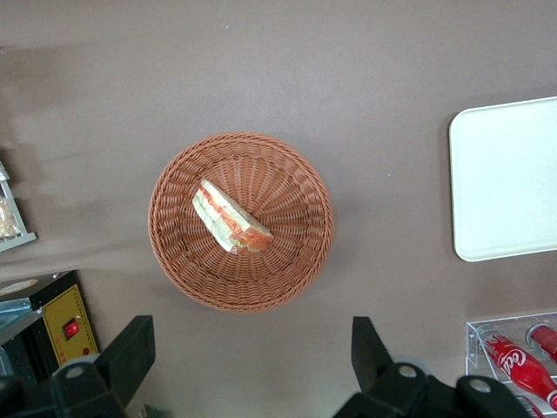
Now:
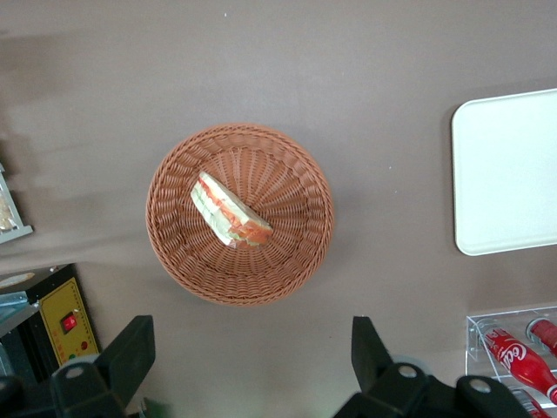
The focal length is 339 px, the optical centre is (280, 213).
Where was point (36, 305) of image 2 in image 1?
[39, 311]
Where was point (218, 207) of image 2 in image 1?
[220, 214]
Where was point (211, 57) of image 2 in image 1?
[212, 68]
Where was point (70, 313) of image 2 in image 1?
[73, 319]
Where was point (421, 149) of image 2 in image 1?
[419, 156]
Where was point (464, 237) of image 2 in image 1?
[462, 243]
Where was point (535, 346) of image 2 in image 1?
[535, 352]
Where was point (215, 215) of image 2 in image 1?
[216, 222]
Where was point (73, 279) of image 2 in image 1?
[76, 285]
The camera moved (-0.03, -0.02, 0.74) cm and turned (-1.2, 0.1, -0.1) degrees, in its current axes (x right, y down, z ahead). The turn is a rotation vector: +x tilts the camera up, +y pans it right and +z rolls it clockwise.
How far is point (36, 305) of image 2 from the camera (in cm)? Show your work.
In image 1: (39, 311)
Lens distortion: small
Corrected for the turn = (39, 311) rotated by (1.2, -0.1, 0.1) degrees = (39, 303)
Parallax in x = 39 - 36 = 3 px, too small to triangulate
Estimated depth: about 49.1 cm
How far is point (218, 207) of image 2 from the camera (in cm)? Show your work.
In image 1: (220, 214)
Lens distortion: small
Corrected for the turn = (220, 214) rotated by (1.2, -0.1, 0.1) degrees = (219, 207)
Parallax in x = 219 - 218 = 1 px, too small to triangulate
Estimated depth: about 48.3 cm
